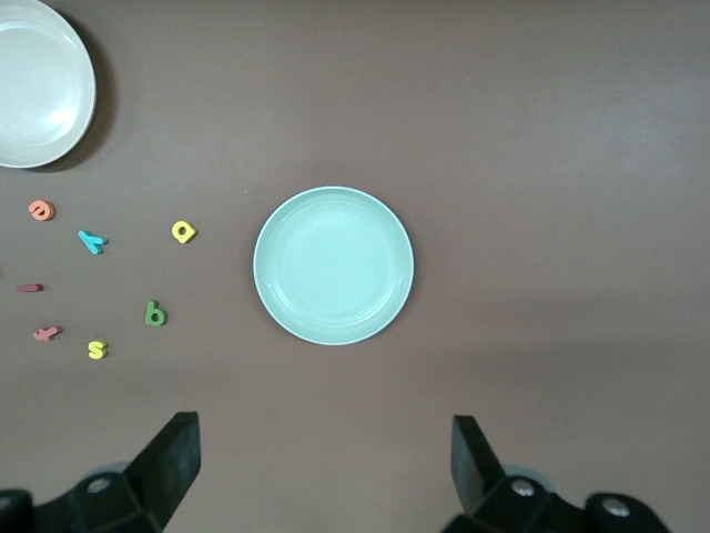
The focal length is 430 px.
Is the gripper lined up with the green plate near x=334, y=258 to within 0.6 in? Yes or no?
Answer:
no
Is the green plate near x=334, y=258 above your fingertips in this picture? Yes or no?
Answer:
yes
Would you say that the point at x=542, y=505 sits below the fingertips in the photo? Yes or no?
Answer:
yes
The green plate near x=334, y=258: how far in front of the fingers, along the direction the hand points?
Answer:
roughly 39.5 cm
